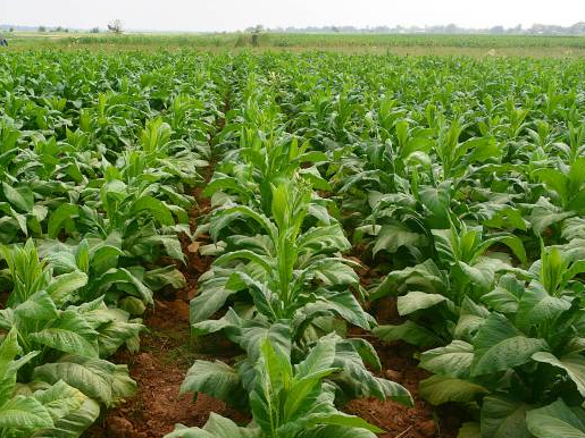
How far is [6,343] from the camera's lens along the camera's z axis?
2274 mm

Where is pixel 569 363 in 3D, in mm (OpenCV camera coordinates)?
(1316, 688, 2674)

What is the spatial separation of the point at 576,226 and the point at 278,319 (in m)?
2.50

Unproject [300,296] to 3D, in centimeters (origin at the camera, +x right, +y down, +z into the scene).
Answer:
(4, 44, 313)

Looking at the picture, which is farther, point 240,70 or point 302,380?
point 240,70

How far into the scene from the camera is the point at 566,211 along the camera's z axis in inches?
174

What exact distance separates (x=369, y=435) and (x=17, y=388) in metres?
1.69

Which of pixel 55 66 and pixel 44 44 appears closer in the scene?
pixel 55 66

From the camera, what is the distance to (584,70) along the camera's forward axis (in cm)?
1797

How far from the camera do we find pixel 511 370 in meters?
2.98

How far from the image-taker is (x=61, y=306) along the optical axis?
10.2 ft

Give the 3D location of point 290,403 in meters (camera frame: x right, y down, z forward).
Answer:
(-0.01, 0.73, 2.17)

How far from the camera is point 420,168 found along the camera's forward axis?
223 inches

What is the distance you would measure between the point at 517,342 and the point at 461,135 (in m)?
6.56

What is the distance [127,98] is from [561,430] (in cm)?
890

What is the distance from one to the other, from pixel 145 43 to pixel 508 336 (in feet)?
152

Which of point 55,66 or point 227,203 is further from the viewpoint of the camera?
point 55,66

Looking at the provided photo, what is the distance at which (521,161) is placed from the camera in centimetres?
642

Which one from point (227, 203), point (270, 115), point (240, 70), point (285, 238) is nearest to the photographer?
point (285, 238)

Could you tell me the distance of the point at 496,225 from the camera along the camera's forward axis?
4505 millimetres

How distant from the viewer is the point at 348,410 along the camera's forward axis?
3.25m

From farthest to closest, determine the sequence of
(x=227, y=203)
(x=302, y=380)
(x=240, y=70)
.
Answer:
(x=240, y=70) > (x=227, y=203) > (x=302, y=380)

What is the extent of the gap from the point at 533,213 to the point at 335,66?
1585 centimetres
